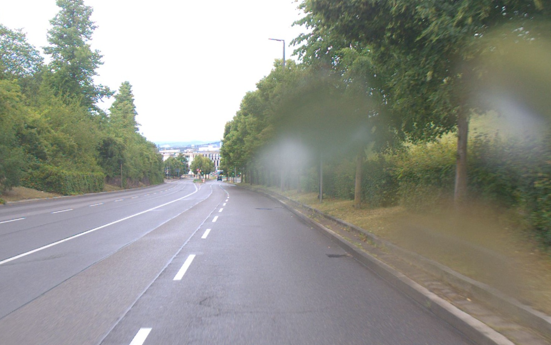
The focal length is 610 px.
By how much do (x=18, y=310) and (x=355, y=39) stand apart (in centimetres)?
731

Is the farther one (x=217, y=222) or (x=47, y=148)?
(x=47, y=148)

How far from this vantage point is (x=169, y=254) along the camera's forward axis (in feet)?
39.2

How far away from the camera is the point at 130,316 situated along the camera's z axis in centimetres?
657

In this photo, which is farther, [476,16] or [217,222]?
[217,222]

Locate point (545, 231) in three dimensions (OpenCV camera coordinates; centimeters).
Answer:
(416, 86, 954)

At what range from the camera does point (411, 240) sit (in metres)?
11.2

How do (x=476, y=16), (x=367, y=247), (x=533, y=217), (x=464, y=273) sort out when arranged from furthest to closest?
(x=367, y=247), (x=533, y=217), (x=476, y=16), (x=464, y=273)

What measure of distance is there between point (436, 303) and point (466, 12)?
398 centimetres

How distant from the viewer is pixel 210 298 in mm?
7617

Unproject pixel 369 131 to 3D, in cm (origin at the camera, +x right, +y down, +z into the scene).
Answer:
(338, -139, 2207)

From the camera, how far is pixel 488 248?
378 inches

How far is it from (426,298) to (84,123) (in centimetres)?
4512

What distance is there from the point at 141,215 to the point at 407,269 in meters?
15.2

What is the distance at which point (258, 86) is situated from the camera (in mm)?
48168

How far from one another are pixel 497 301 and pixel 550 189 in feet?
9.62

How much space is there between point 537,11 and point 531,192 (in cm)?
262

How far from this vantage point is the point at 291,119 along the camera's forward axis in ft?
96.4

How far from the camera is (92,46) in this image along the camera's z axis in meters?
53.4

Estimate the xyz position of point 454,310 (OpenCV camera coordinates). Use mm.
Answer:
(2001, 1467, 6880)

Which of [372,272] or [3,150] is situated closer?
[372,272]

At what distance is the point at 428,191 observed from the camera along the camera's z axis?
14.9m

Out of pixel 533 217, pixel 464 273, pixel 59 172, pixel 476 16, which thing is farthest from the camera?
pixel 59 172
